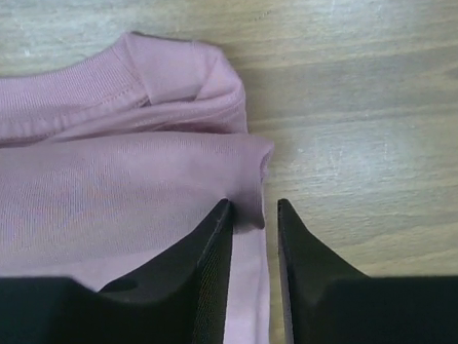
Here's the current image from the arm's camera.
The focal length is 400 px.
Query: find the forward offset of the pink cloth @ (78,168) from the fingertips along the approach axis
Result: Approx. 21 mm.
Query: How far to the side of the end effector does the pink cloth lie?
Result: 72 mm to the left.
